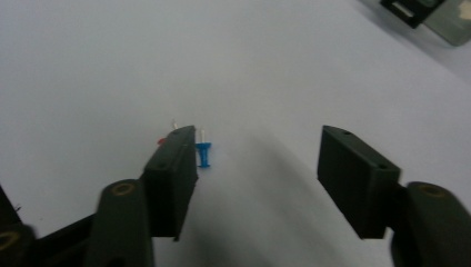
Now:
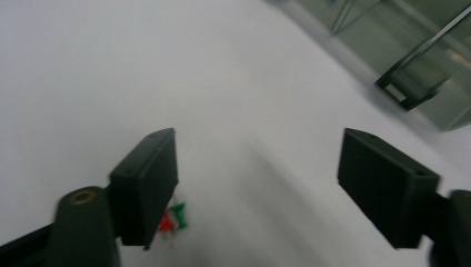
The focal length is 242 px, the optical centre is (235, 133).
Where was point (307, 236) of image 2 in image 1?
[312, 159]
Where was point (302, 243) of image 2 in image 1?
[308, 165]
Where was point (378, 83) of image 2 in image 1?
[382, 4]
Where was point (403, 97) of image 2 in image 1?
[411, 13]
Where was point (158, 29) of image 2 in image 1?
out of view
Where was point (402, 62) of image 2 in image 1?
out of view
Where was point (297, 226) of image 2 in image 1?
[301, 150]
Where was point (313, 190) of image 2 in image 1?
[317, 115]
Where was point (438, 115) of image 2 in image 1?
[450, 26]
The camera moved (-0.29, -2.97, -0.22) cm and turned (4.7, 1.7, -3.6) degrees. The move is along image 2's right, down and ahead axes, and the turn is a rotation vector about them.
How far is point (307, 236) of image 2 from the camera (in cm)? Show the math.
In image 1: (312, 159)
Lens distortion: small
Without the rotation = (312, 159) rotated by (-4.7, -1.7, 3.6) degrees = (303, 184)
Shift in y = 184 - 236 = -52 px
Pixels from centre = 184 - 133 = 51 px
Depth = (focal length * move down - pixels from centre * move ahead) / shift = (242 * (-2.97) - 51 * (-0.22)) / (-52) = (-718.74 - (-11.22)) / (-52) = -707.52 / (-52) = 13.6 cm
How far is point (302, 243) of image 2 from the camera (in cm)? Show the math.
In image 1: (308, 165)
Lens distortion: small
Without the rotation = (308, 165) rotated by (-4.7, -1.7, 3.6) degrees = (298, 189)
Shift in y = 189 - 243 = -54 px
Pixels from centre = 189 - 133 = 56 px
Depth = (focal length * move down - pixels from centre * move ahead) / shift = (242 * (-2.97) - 56 * (-0.22)) / (-54) = (-718.74 - (-12.32)) / (-54) = -706.42 / (-54) = 13.1 cm
